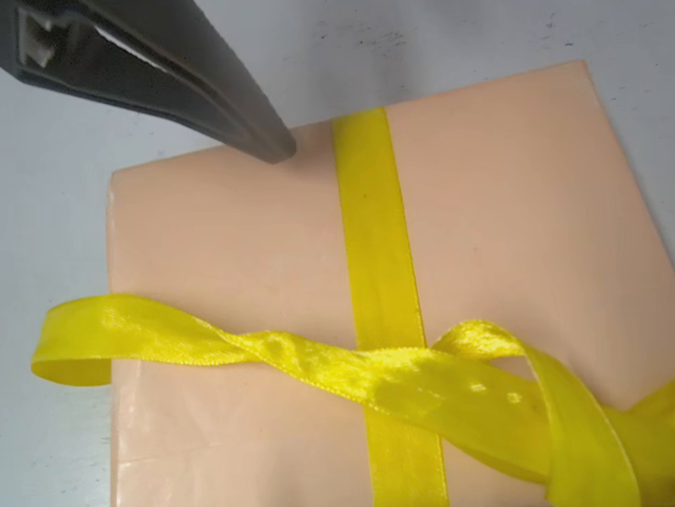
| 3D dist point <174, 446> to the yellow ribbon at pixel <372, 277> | 8.1 centimeters |
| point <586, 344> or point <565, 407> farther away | Point <586, 344> |
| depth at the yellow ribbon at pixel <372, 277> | 15.8 centimeters |
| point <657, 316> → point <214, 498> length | 14.1 centimeters |
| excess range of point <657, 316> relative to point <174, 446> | 2.1 centimeters |
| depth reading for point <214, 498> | 13.1 centimeters |
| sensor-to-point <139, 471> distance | 13.3 centimeters |
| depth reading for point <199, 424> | 13.9 centimeters |
